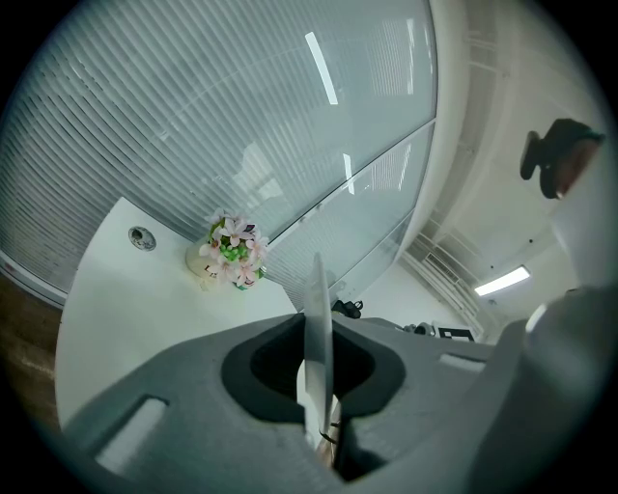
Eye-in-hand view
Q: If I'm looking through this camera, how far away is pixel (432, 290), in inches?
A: 115.7in
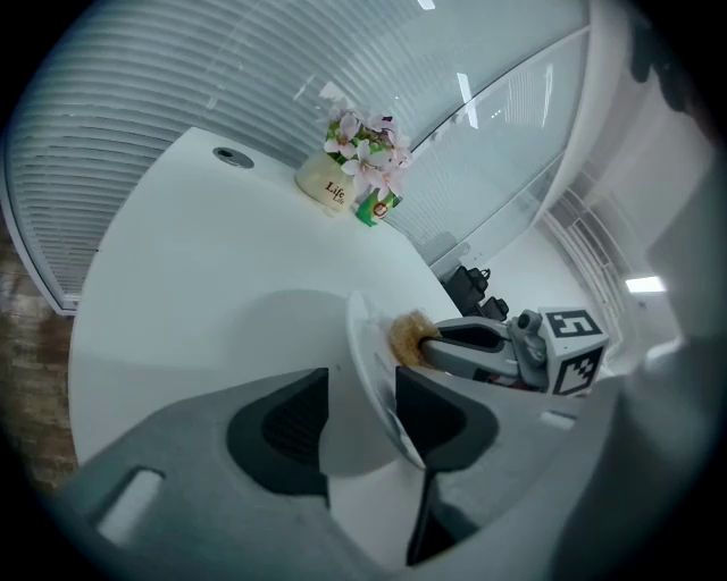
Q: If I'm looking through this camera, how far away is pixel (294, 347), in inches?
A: 4.2in
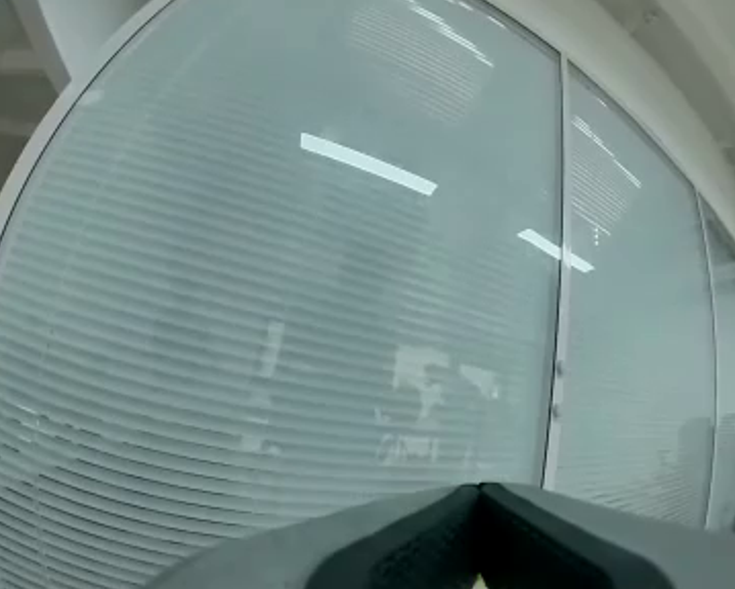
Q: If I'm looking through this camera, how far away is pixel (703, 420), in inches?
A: 26.0in
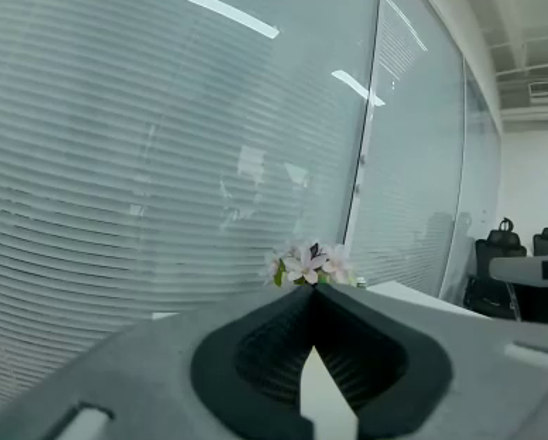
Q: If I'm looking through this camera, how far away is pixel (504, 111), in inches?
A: 67.0in
